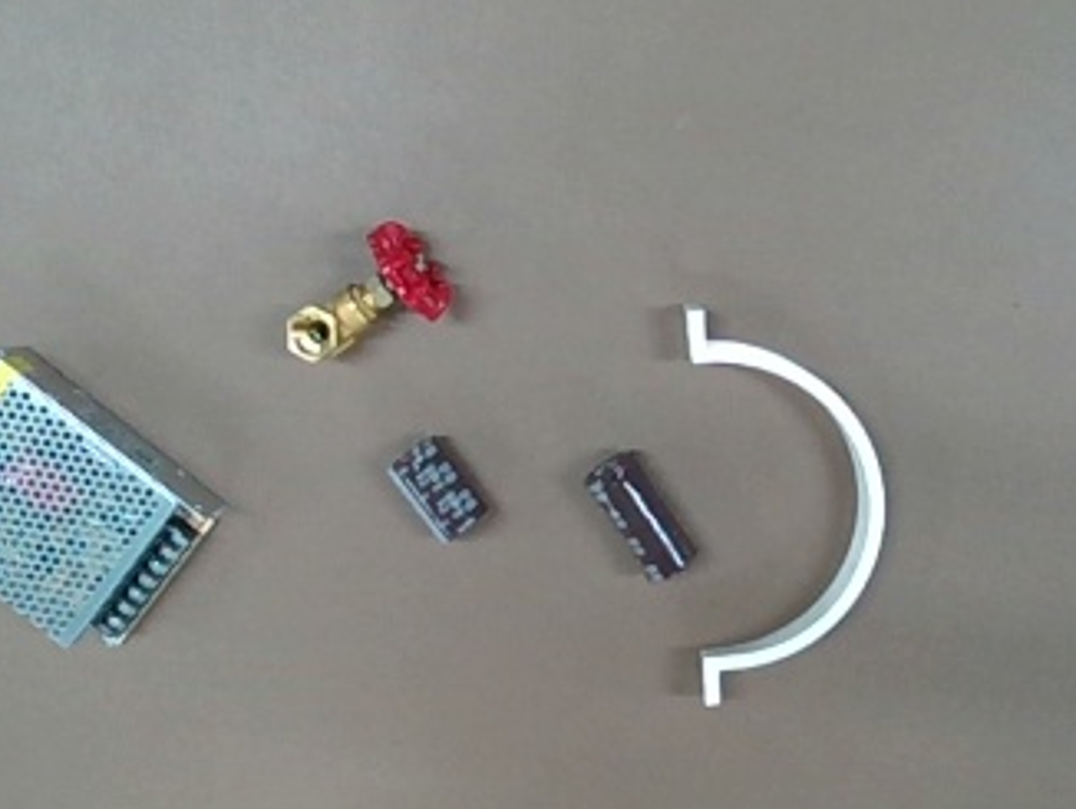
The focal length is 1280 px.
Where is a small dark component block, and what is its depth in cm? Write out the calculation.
Position in the image: (618, 480)
Endpoints: (607, 461), (673, 571)
Span in the image = √((673 - 607)² + (571 - 461)²) = 128 px
Physical span ≈ 6.3 cm
Depth = focal length · physical span / span in the image = 1280 · 6.3 / 128 = 63.0 cm
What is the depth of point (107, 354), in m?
0.642
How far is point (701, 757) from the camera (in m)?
0.671
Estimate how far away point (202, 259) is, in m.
0.633
